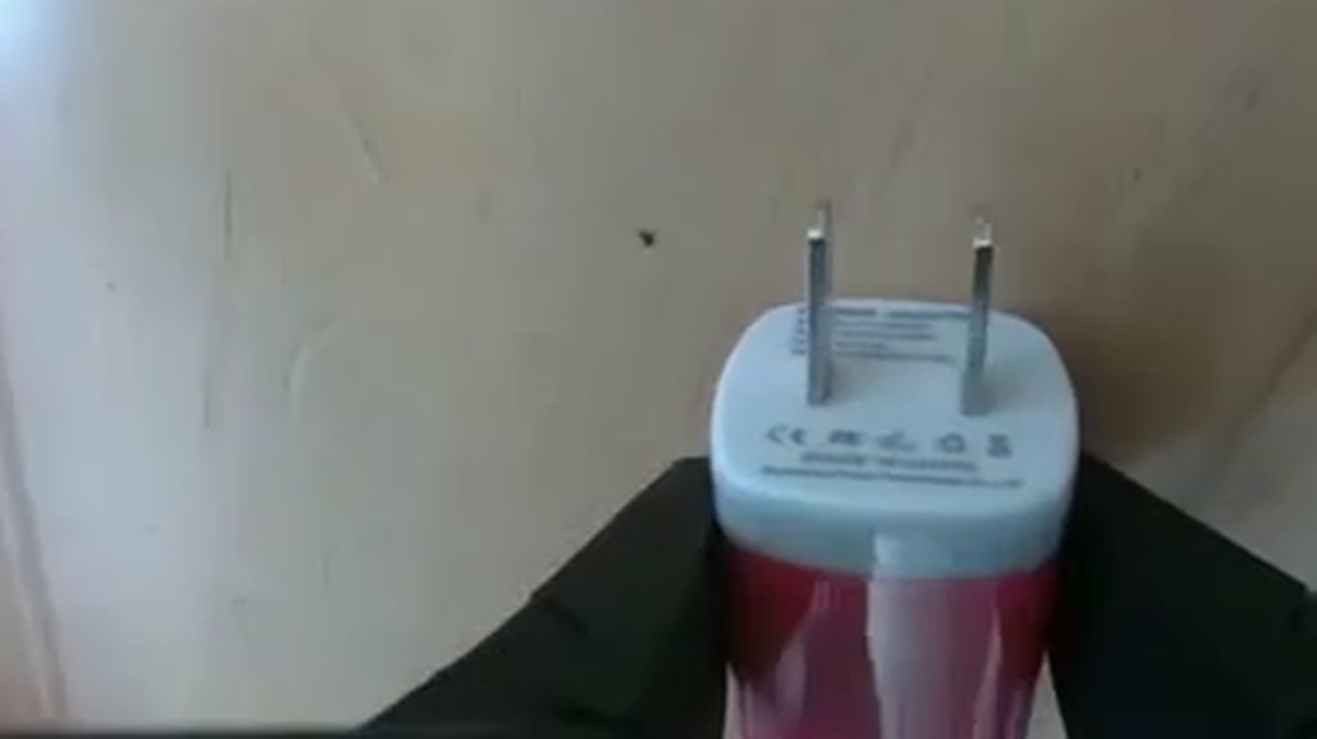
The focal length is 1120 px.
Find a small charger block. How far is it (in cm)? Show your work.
Location: (892, 407)
Opposite edges: (715, 483), (1064, 520)
Span in the image = sqrt((1064 - 715)^2 + (520 - 483)^2) = 351 px
Real span: about 2.6 cm
Depth = focal length * real span / span in the image = 1120 * 2.6 / 351 = 8.3 cm
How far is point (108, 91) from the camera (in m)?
0.118
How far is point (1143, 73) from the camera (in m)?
0.088
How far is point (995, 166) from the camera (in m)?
0.095
